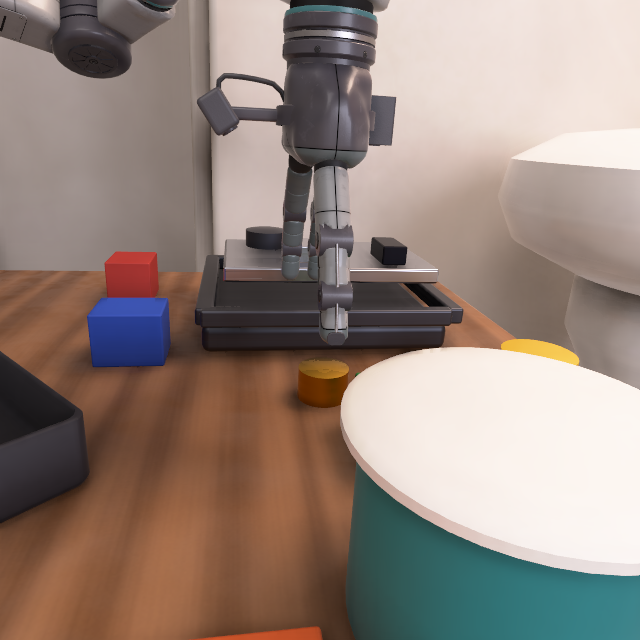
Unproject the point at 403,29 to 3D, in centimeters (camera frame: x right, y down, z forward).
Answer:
(15.0, -52.2, 92.1)

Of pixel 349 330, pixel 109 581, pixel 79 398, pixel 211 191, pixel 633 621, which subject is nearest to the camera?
pixel 633 621

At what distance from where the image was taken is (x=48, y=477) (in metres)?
0.275

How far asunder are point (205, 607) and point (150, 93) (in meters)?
1.579

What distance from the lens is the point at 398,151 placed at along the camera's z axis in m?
0.993

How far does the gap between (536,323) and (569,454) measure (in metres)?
1.089

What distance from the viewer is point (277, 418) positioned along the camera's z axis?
0.376 metres

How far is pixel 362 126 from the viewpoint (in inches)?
12.23

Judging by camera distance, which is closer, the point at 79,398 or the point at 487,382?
the point at 487,382

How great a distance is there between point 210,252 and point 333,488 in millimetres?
839

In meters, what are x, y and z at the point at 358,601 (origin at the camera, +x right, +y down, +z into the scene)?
(0.015, 0.112, 0.204)

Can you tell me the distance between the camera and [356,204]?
1.015 meters

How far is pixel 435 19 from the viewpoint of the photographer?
0.924 metres

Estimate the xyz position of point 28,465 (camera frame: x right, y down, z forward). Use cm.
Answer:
(-15.1, 7.5, 26.5)

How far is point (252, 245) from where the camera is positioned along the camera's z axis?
1.895ft

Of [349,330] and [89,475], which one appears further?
[349,330]

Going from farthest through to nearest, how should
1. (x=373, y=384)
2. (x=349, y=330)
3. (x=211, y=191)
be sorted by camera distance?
(x=211, y=191) > (x=349, y=330) > (x=373, y=384)

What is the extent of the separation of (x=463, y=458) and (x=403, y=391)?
4.7 cm

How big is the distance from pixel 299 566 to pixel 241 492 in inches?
2.50

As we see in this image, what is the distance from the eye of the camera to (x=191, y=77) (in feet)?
3.146

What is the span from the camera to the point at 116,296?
0.595m

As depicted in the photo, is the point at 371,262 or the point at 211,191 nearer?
the point at 371,262

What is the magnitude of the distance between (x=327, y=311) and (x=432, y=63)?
82.1cm
